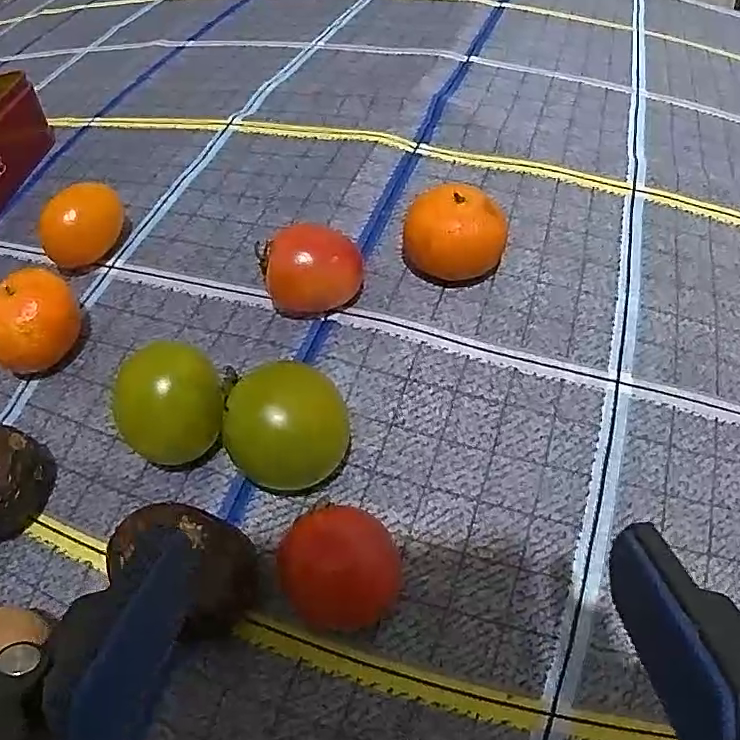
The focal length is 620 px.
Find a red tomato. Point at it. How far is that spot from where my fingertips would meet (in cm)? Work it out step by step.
Where the fingertips would meet: at (408, 534), depth ≈ 12.9 cm
Red tomato: at (338, 562), depth ≈ 14.0 cm
Forward = object depth - fingertip depth = 14.0 - 12.9 = 1.1 cm
Right of the fingertips ≈ -1.6 cm
Down from the fingertips ≈ 1.0 cm
Distance = √(forward² + right² + down²) = √(1.1² + (-1.6)² + 1.0²) = 2.2 cm
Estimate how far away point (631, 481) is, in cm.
17.6
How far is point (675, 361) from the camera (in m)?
0.202
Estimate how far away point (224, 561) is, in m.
0.145
